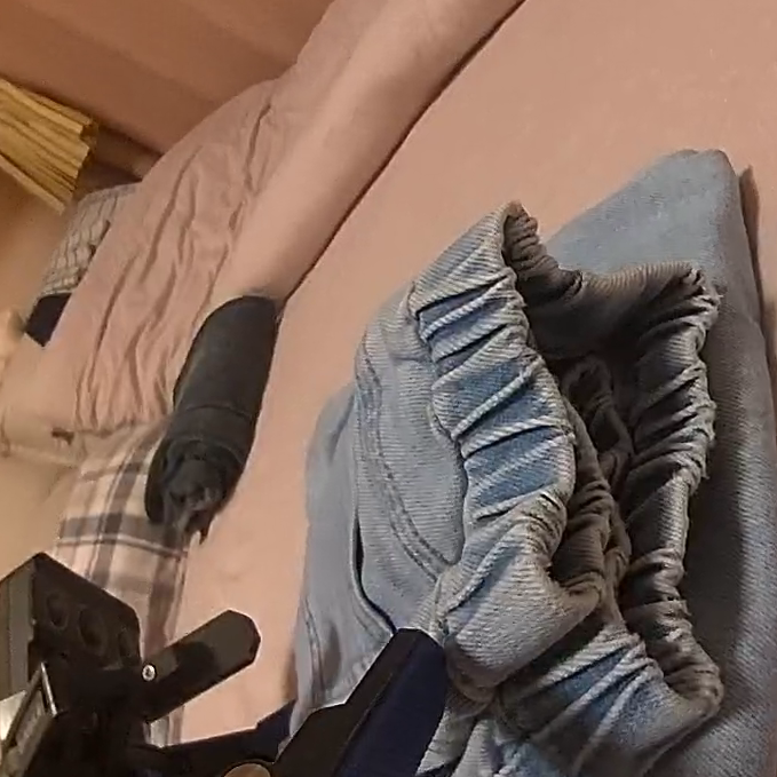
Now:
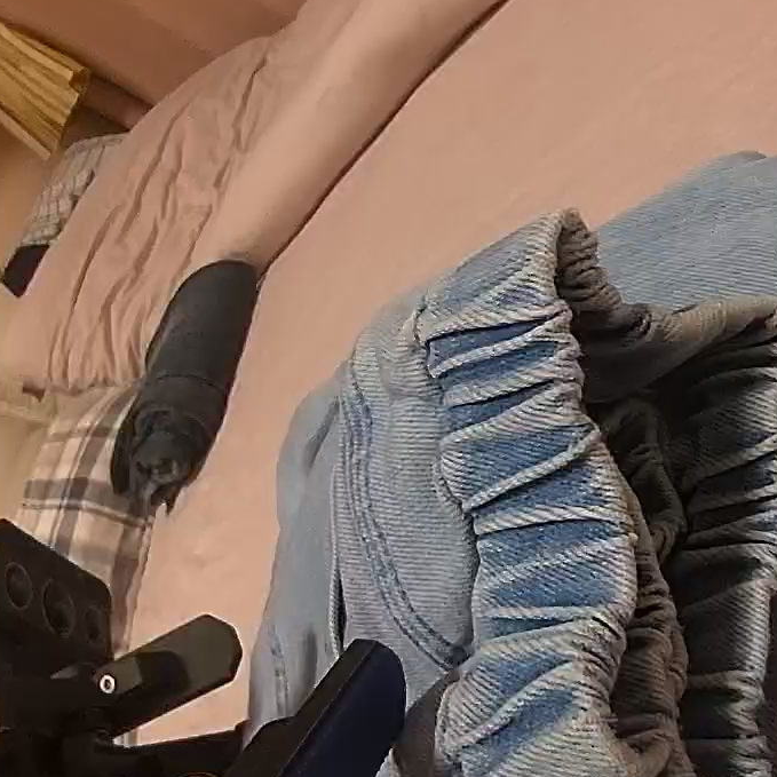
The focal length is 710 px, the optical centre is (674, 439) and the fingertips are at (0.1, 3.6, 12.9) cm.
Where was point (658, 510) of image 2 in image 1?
[612, 443]
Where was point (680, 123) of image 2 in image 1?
[640, 131]
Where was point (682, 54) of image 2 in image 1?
[643, 70]
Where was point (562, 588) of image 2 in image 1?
[523, 483]
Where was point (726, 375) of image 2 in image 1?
[658, 327]
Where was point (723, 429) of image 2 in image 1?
[655, 368]
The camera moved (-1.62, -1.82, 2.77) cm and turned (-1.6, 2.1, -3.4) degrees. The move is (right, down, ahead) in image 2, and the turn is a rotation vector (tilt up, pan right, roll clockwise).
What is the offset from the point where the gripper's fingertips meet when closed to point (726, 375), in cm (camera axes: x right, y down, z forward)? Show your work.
In image 1: (658, 327)
Lens distortion: small
Corrected for the turn = (658, 327) rotated by (1.6, -2.1, 3.4) degrees = (639, 305)
Shift in x = 639 - 726 = -87 px
Pixels from centre = 639 - 674 = -35 px
Depth = (focal length × move right - pixels from centre × move ahead) / shift = (710 × (-1.62) - (-35) × 2.77) / (-87) = (-1150.2 - (-96.95)) / (-87) = -1053.25 / (-87) = 12.1 cm
Right of the camera = (x - centre x) × depth / focal length = (726 - 674) × 12.1 / 710 = 0.9 cm
Down from the camera = (y - centre y) × depth / focal length = (375 - 439) × 12.1 / 710 = -1.1 cm
Offset = (right, down, depth) - fingertips = (0.9, -1.1, 12.1) - (0.1, 3.6, 12.9) = (0.8, -4.7, -0.8) cm
Between the fingers? no
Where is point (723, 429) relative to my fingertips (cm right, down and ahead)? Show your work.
In image 1: (655, 368)
Lens distortion: small
Corrected for the turn = (655, 368) rotated by (1.6, -2.1, 3.4) degrees = (634, 346)
Shift in x = 634 - 723 = -89 px
Pixels from centre = 634 - 674 = -40 px
Depth = (focal length × move right - pixels from centre × move ahead) / shift = (710 × (-1.62) - (-40) × 2.77) / (-89) = (-1150.2 - (-110.8)) / (-89) = -1039.4 / (-89) = 11.7 cm
Right of the camera = (x - centre x) × depth / focal length = (723 - 674) × 11.7 / 710 = 0.8 cm
Down from the camera = (y - centre y) × depth / focal length = (429 - 439) × 11.7 / 710 = -0.2 cm
Offset = (right, down, depth) - fingertips = (0.8, -0.2, 11.7) - (0.1, 3.6, 12.9) = (0.7, -3.8, -1.2) cm
Between the fingers? no
